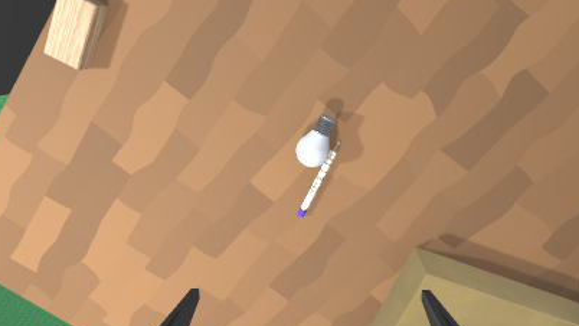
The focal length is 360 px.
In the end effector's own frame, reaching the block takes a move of 0.21 m left, 0.11 m up and 0.22 m forward.
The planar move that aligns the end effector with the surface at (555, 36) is 0.23 m right and 0.10 m up.
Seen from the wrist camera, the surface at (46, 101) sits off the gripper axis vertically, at 0.04 m up.
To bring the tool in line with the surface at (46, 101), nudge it left.
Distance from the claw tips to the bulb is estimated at 0.21 m.
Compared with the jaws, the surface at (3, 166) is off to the left.
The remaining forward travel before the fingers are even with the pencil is 0.24 m.
